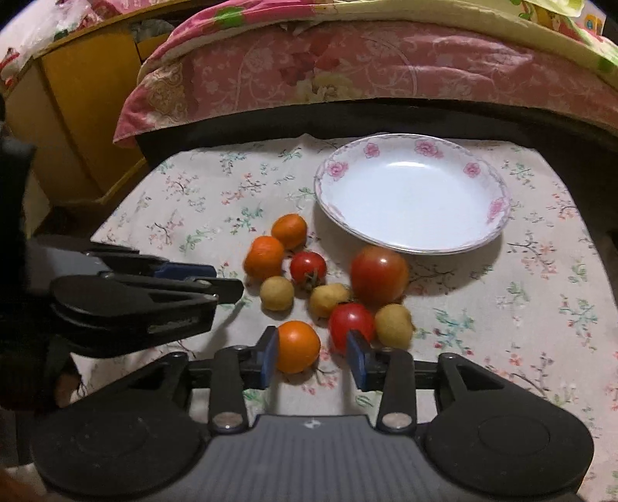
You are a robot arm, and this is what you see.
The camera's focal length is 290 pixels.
Question: Quick one: the plate at (496, 230) or point (73, 314), which is farther out from the camera?
Answer: plate at (496, 230)

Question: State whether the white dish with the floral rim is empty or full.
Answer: The white dish is empty.

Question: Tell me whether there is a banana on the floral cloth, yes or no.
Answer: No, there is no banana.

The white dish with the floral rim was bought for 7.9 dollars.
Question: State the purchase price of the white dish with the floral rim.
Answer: The white dish was bought for 7.9 dollars.

Question: How far does the plate at (496, 230) sit from point (313, 228) (centimetres)? Number only.
Answer: 17.2

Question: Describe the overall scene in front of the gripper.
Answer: Black gripper fingers reach over a surface covered with a pale floral cloth. A group of small round fruits or vegetables in orange, red and yellowish-brown lies near a white dish with pink flowers on its rim. Pink patterned fabric is visible in the background.

